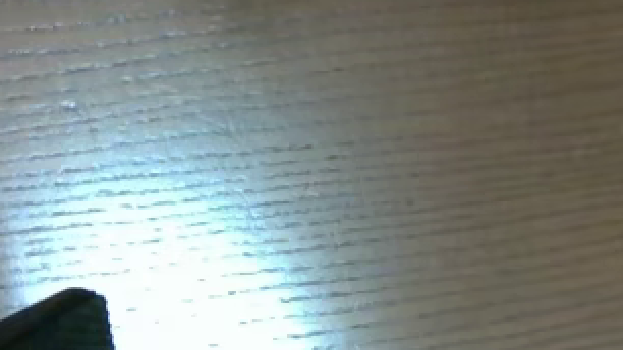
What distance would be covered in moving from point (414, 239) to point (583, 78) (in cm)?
6.8

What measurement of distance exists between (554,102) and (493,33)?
1.11 inches

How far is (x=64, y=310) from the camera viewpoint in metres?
0.097

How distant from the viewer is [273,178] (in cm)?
18.8

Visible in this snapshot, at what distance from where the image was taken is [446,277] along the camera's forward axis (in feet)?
0.656

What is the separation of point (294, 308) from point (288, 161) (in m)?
0.045

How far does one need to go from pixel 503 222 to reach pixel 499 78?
44 millimetres

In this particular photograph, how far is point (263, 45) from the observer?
176mm

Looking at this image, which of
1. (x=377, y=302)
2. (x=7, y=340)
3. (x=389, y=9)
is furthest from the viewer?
(x=377, y=302)

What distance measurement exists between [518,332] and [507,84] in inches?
3.17

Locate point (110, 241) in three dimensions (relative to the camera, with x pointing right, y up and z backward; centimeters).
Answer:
(-5.3, -1.7, -19.2)

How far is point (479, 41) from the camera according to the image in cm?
17.7

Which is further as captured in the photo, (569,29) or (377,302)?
(377,302)

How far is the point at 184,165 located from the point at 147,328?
0.050 m

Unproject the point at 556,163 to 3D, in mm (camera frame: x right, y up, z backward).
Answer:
(73, 3, -189)

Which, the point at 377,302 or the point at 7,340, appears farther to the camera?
the point at 377,302

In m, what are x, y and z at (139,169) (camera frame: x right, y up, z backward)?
(-0.045, 0.002, -0.186)

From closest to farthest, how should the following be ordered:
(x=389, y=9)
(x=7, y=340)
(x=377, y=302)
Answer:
(x=7, y=340) → (x=389, y=9) → (x=377, y=302)

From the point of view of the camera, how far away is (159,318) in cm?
20.0

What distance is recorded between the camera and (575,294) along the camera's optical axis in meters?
0.204

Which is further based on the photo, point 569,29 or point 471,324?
point 471,324

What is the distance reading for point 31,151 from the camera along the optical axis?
184 mm

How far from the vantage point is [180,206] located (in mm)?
190
